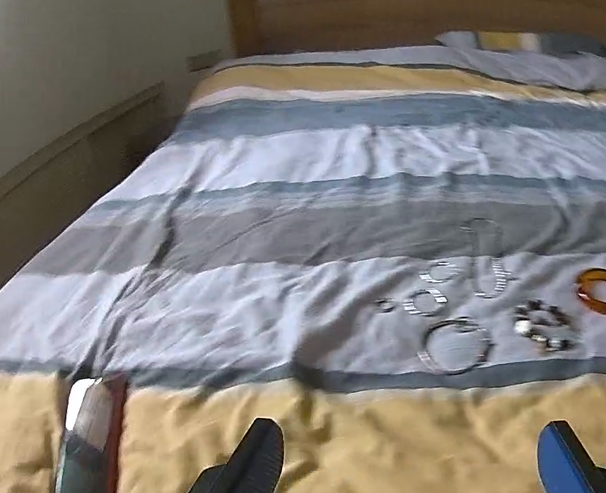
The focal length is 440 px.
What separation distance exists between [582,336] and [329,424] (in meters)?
0.27

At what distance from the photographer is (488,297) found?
441 millimetres

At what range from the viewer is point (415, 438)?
0.31 metres

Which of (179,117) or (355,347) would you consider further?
(179,117)

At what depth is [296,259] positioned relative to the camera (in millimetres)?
570

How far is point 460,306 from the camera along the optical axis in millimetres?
437

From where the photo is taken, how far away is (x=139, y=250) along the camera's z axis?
0.67 metres

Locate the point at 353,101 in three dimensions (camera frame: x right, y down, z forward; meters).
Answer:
(0.136, -0.447, 1.287)

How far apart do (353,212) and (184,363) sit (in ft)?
1.13

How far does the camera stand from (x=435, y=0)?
5.250ft

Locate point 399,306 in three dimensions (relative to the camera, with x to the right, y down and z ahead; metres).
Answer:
(0.103, 0.064, 0.455)

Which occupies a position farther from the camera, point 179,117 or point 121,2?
point 179,117

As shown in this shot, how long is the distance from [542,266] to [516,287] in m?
0.06

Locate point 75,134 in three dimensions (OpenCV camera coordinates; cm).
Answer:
(-93.3, -46.6, 154.4)

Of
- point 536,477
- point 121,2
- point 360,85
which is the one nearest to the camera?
point 536,477

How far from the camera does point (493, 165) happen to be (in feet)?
2.46

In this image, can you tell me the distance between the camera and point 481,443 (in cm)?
29.5

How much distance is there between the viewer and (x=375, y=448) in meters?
0.31

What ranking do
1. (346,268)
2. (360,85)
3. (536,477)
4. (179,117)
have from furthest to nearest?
(179,117) > (360,85) > (346,268) > (536,477)

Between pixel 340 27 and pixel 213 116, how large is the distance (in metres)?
0.80

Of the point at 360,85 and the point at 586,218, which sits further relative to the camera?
the point at 360,85

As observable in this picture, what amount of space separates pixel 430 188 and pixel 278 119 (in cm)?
66.0

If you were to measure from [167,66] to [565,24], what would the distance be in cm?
188.9
